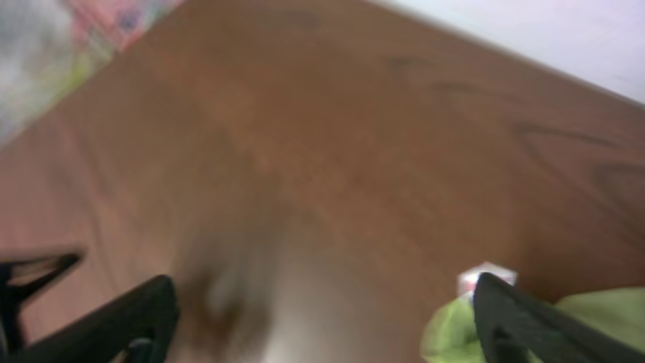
<question>what sideways move puts the gripper in line with the green cloth at (x=610, y=309)? Answer in a sentence.</question>
<answer>That's 10.4in to the right.</answer>
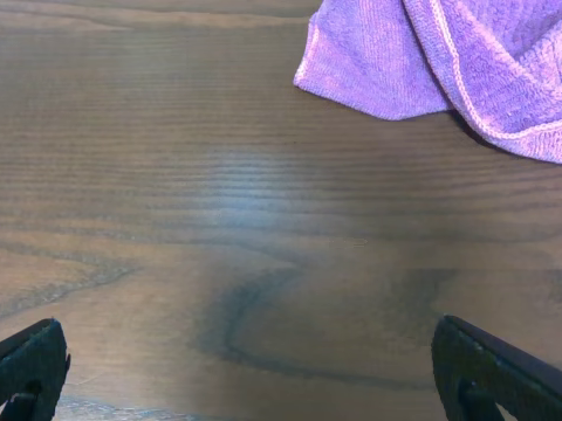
<question>what sideways move puts the gripper in line with the cloth at (x=508, y=60)? Answer in a sentence.</question>
<answer>That's 5.4in to the right.</answer>
